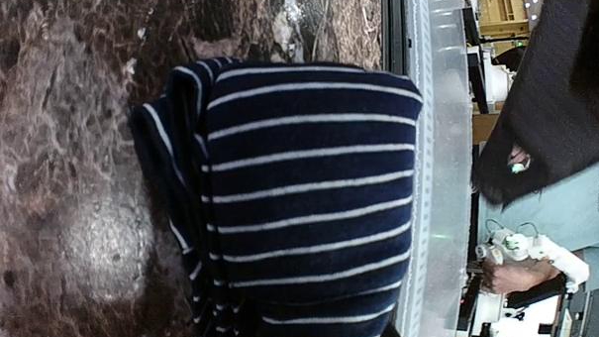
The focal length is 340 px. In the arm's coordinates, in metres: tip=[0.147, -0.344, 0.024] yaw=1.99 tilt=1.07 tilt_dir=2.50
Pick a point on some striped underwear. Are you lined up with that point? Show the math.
Striped underwear: pixel (280, 165)
Going straight down, the gripper lands at: (269, 297)
Error right in the image ≈ -0.031 m (measured in the arm's xy plane; from this camera angle, the point appears right of the landing spot)
Error up in the image ≈ 0.047 m
Image right, in the arm's axes = (cos(yaw), sin(yaw)) = (cos(1.99), sin(1.99)) = (-0.407, 0.913)
Image up, in the arm's axes = (-sin(yaw), cos(yaw)) = (-0.913, -0.407)
Move = error right × image right + error up × image up = -0.031 × (-0.407, 0.913) + 0.047 × (-0.913, -0.407) = (-0.030, -0.047) m
New position = tip + move = (0.147, -0.344) + (-0.030, -0.047) = (0.117, -0.391) m
Distance to move = √((-0.030)² + (-0.047)²) = 0.056 m
Lined up (within 0.02 m)? 0.056 ≥ 0.02, so no
